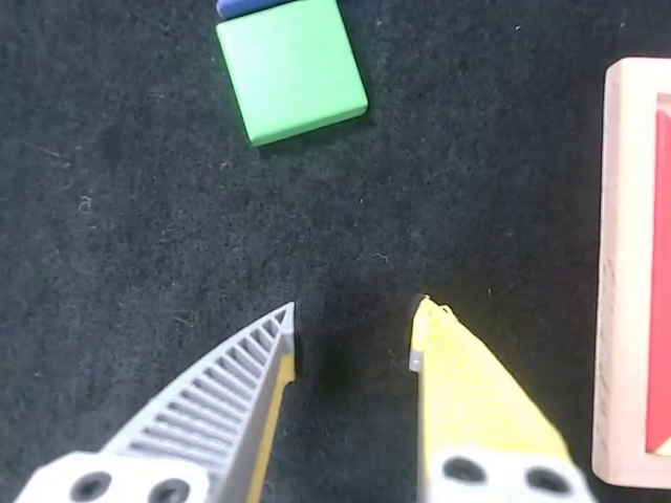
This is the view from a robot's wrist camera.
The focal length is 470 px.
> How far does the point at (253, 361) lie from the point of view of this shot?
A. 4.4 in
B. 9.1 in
A
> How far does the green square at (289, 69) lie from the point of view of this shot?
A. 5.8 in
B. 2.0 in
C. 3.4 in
A
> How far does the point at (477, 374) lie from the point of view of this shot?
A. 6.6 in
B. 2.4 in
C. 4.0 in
C
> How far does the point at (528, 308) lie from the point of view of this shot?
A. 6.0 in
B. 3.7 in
A
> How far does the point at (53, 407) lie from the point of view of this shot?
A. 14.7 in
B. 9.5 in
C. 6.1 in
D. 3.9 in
C
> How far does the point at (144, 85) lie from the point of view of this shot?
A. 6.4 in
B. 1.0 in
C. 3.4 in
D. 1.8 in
A
